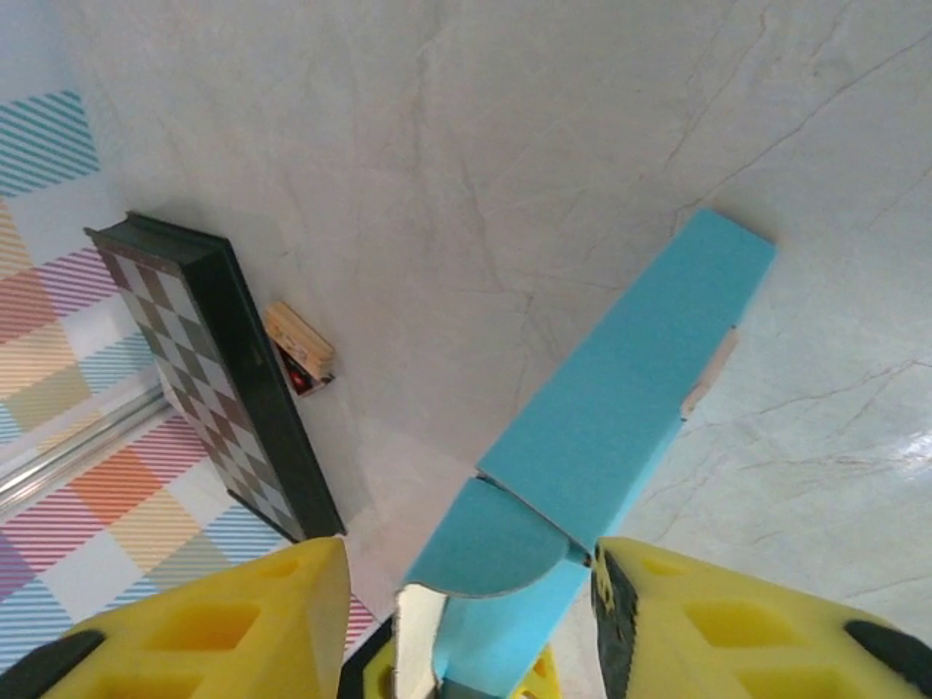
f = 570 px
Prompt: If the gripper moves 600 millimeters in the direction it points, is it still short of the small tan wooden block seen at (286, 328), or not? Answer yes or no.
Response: No

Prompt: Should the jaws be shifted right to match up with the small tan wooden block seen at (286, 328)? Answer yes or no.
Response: No

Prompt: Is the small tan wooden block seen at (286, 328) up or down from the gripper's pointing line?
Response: Down

